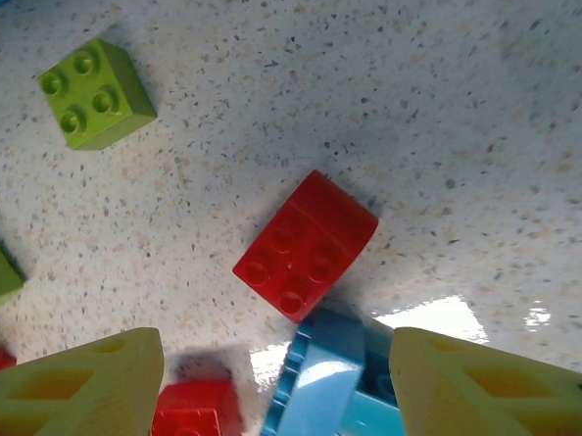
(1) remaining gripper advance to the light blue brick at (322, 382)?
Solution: 19 mm
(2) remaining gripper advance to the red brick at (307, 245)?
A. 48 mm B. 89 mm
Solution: A.
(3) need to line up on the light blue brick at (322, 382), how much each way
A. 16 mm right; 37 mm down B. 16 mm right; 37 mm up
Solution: A.
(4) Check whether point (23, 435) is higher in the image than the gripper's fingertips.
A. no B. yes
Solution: A.
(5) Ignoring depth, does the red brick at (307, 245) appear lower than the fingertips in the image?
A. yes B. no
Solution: B.
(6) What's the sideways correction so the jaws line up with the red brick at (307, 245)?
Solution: 12 mm right
